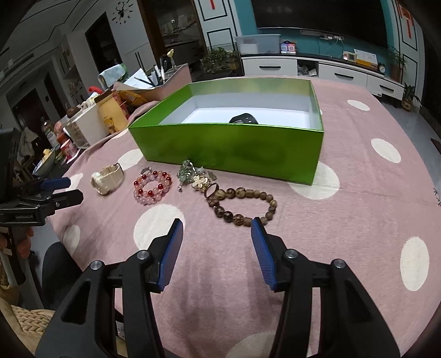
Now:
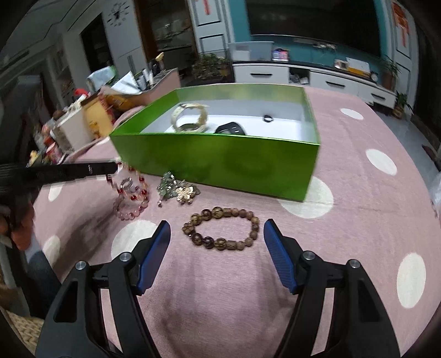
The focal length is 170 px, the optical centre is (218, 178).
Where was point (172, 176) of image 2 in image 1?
[191, 163]
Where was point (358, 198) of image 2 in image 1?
[362, 183]
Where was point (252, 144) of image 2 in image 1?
[263, 133]
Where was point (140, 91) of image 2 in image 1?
[152, 87]
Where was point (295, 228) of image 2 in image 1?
[305, 208]
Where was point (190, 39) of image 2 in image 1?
[197, 34]
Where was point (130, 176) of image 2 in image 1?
[150, 165]
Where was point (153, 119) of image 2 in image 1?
[170, 112]
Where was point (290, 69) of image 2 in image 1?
[298, 61]
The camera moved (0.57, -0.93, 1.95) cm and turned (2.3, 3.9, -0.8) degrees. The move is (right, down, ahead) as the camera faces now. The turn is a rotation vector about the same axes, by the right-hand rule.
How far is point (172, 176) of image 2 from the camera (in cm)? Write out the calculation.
In image 1: (191, 163)
Lens distortion: small
Without the rotation = (191, 163) rotated by (-2.3, -3.9, 0.8) degrees = (179, 169)
Parallax in x = 179 - 172 = 7 px, too small to triangulate
Depth by eye ≈ 21.6 cm
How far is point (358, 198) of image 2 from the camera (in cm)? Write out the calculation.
In image 1: (362, 183)
Lens distortion: too large to triangulate
Depth by eye ≈ 15.5 cm
